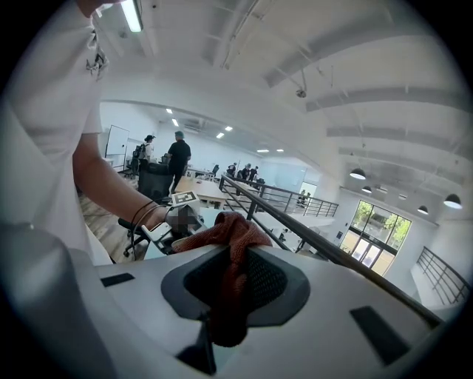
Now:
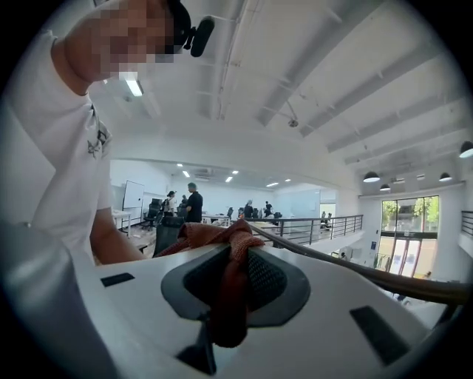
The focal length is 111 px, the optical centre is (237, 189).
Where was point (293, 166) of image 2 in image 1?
[288, 137]
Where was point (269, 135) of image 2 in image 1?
[273, 98]
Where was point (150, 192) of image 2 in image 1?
[135, 139]
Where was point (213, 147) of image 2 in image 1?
[209, 97]
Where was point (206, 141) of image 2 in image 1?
[203, 89]
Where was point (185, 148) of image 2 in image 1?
[179, 93]
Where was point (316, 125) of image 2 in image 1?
[324, 105]
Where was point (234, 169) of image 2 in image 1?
[228, 124]
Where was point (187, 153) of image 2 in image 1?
[179, 98]
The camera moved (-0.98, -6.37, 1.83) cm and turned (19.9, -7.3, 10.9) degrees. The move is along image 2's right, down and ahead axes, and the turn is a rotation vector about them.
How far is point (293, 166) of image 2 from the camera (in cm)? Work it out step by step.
In image 1: (288, 137)
Lens distortion: too large to triangulate
Estimated depth ~ 310.8 cm
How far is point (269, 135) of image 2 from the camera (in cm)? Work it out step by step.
In image 1: (273, 98)
Lens distortion: too large to triangulate
Estimated depth ~ 299.3 cm
